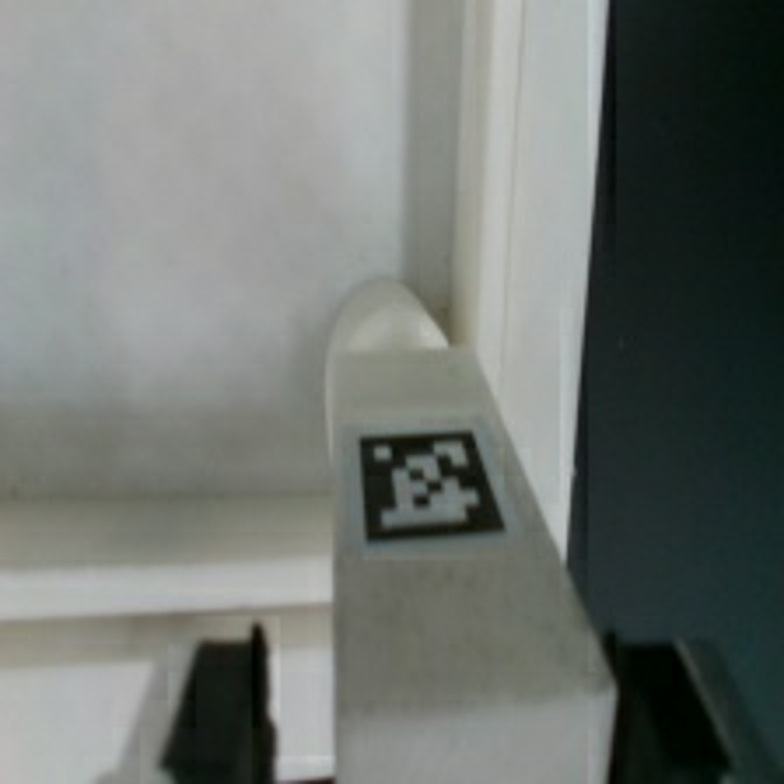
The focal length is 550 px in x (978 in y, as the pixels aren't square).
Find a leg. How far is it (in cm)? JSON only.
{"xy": [439, 526], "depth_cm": 8.1}
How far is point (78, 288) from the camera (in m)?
0.143
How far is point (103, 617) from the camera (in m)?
0.132
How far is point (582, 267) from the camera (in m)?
0.137
